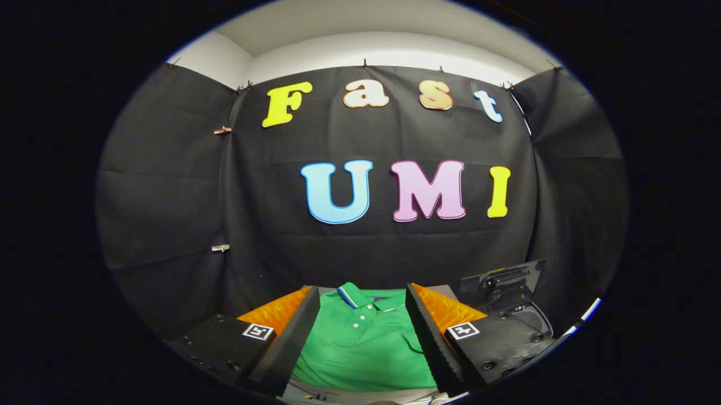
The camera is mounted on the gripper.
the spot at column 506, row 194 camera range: 32 in
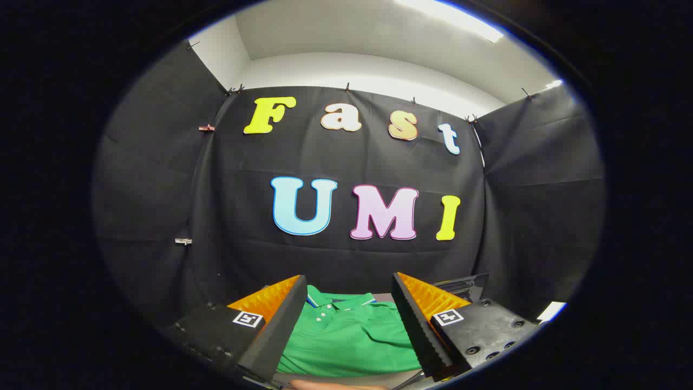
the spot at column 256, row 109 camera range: 32 in
